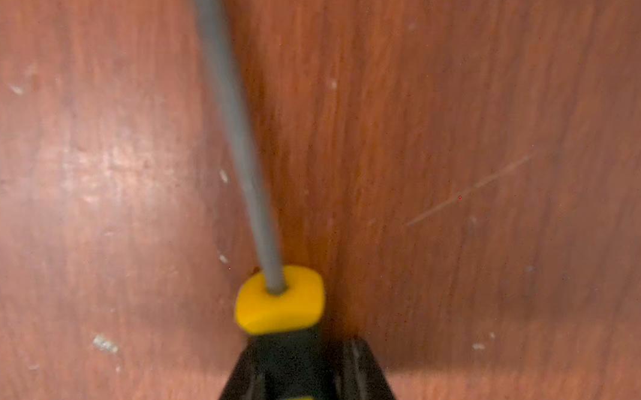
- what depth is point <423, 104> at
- About 2.8 inches.
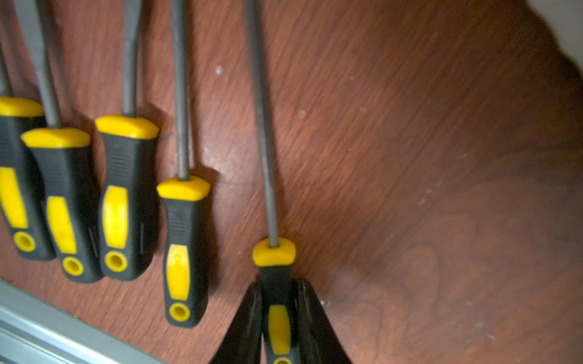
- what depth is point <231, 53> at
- About 2.7 inches.
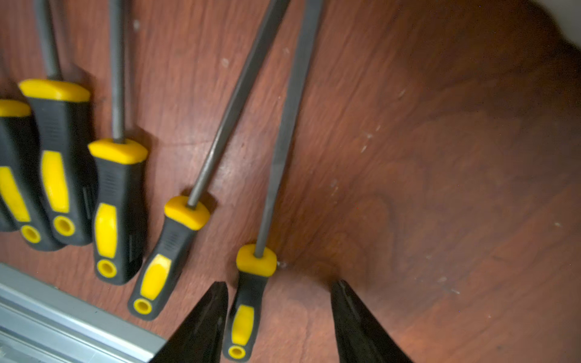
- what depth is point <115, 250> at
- About 3.3 inches.
